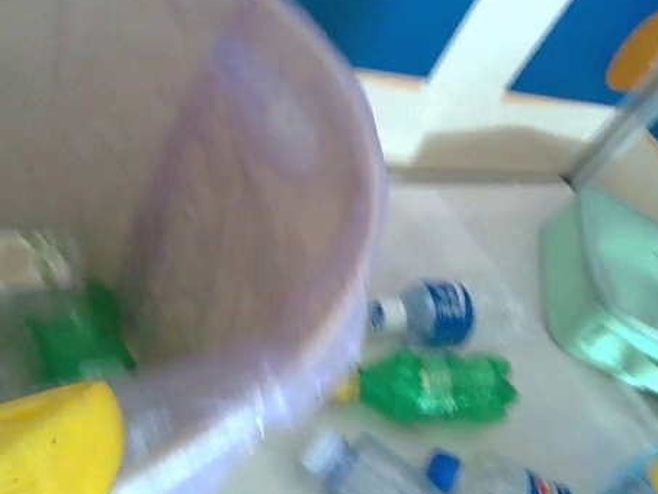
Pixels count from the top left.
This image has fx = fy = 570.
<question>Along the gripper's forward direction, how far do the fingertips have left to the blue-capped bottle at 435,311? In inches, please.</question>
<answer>13.7</answer>
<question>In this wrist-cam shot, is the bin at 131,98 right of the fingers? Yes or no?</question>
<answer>No.</answer>
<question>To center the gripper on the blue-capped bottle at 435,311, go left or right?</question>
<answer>right</answer>
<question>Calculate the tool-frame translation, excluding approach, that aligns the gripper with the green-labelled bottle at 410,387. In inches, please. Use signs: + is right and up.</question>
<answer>[0.3, -10.2]</answer>
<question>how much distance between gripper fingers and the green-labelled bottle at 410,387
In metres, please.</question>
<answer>0.378</answer>
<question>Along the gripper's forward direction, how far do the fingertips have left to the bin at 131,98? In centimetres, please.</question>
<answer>22.6</answer>
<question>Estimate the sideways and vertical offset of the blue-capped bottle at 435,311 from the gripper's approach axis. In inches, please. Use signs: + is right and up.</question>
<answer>[1.2, -9.4]</answer>
